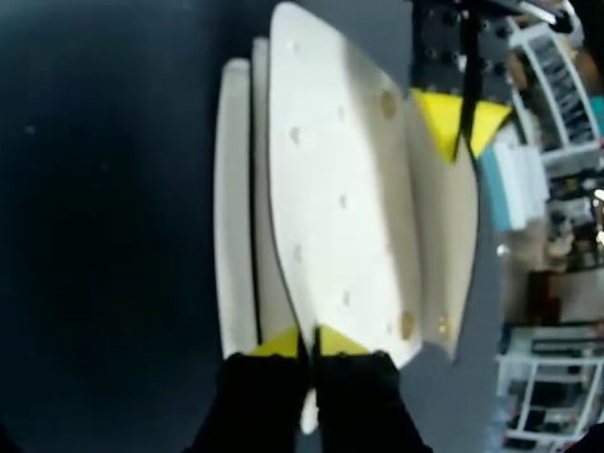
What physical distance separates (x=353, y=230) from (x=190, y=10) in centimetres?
19.2

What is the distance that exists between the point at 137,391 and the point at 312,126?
15.9 cm

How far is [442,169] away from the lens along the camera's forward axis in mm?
141

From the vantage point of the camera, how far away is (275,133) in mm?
107

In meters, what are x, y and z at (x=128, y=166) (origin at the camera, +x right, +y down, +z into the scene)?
(-0.089, -0.030, 0.116)

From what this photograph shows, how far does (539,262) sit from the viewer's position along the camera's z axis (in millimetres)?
3112

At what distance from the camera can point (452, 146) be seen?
0.393 ft

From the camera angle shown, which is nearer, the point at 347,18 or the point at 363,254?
the point at 363,254

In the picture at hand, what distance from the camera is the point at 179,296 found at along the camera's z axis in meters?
0.12

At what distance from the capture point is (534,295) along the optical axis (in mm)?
3080

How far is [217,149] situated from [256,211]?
4.0 centimetres

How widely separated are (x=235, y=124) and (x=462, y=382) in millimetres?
406

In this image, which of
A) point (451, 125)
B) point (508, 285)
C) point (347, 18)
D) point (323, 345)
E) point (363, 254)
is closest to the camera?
point (323, 345)

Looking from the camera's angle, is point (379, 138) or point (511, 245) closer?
point (379, 138)

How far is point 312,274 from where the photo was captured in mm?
117

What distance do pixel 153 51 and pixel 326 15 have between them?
7.29 inches

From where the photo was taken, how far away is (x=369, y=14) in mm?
270

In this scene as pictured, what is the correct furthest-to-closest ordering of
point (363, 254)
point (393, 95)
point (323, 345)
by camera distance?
point (393, 95)
point (363, 254)
point (323, 345)

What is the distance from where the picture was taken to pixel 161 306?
118mm

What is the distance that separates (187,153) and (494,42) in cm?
17.3

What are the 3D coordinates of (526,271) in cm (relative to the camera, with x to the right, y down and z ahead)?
(373.8, 75.6, 334.6)

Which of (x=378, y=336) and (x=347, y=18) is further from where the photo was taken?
(x=347, y=18)

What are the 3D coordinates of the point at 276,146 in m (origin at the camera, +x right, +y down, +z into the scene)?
(-0.010, -0.033, 0.107)
